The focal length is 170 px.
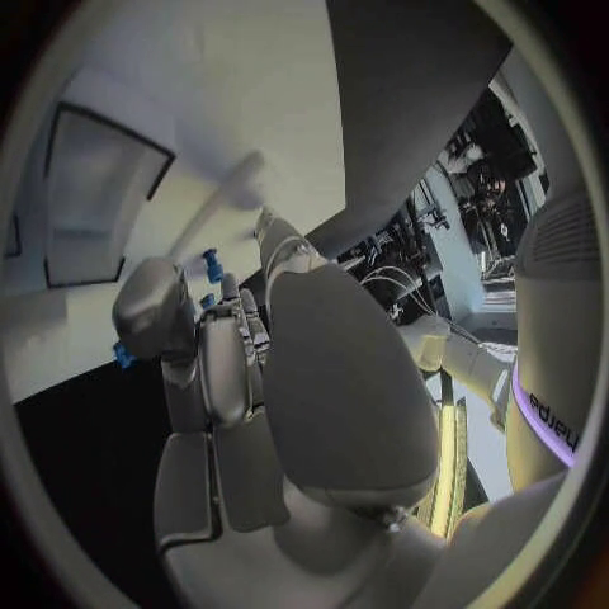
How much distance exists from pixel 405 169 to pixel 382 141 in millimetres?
117

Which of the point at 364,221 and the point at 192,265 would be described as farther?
the point at 364,221

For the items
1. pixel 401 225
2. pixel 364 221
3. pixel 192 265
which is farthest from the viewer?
pixel 401 225

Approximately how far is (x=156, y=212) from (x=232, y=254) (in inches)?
3.66

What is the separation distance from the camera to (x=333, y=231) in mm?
306

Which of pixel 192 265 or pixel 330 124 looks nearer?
pixel 330 124

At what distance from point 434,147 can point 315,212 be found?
199 millimetres

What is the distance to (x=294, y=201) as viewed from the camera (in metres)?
0.14

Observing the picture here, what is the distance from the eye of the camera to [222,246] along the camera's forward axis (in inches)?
5.23

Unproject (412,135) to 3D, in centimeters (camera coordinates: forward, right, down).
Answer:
(12.5, 11.8, -14.4)

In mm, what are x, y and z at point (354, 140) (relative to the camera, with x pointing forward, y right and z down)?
(107, 42, -103)

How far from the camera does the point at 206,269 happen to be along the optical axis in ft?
0.49

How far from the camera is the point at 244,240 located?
0.15m

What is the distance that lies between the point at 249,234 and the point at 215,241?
0.03 metres

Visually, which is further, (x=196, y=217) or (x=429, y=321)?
(x=429, y=321)

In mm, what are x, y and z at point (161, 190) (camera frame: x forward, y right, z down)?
(58, -66, -43)

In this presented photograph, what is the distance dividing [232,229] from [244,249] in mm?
42

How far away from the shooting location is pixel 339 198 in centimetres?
19.1

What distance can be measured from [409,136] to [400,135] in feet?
0.06

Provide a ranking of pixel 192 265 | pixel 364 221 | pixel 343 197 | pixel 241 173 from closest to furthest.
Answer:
pixel 241 173, pixel 192 265, pixel 343 197, pixel 364 221

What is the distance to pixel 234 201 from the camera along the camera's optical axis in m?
0.10

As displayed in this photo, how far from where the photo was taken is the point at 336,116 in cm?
7.9

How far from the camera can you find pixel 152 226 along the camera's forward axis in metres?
0.07
